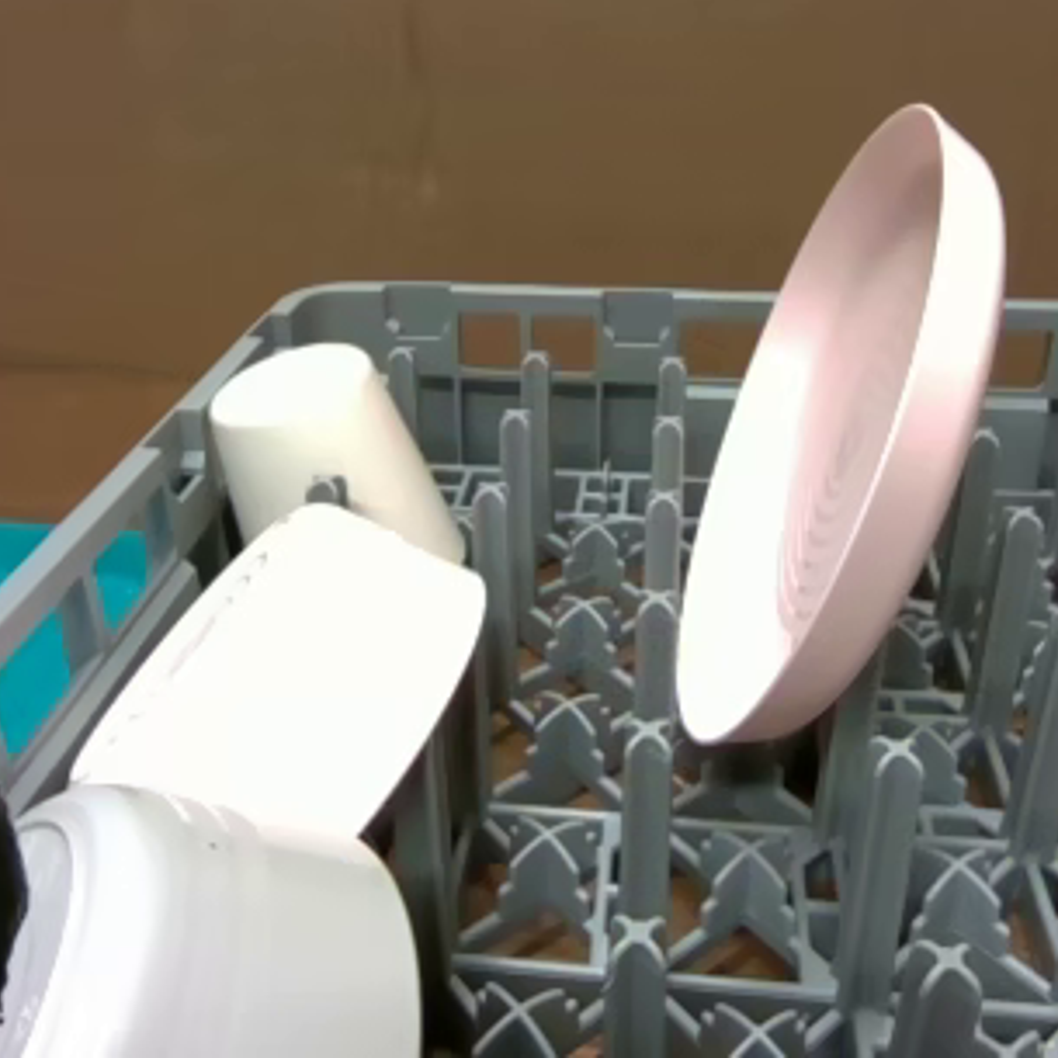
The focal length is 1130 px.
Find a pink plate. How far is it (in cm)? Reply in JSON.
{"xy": [875, 352], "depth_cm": 34.2}
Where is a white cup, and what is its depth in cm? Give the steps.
Position in the image: (303, 414)
Endpoints: (238, 518), (411, 437)
Apparent span = √((411 - 238)² + (518 - 437)²) = 191 px
Physical span ≈ 6.4 cm
Distance from the camera = focal length × physical span / apparent span = 1130 × 6.4 / 191 = 37.9 cm
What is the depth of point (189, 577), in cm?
36.8
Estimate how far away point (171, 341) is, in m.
0.665
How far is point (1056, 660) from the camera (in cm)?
28.5
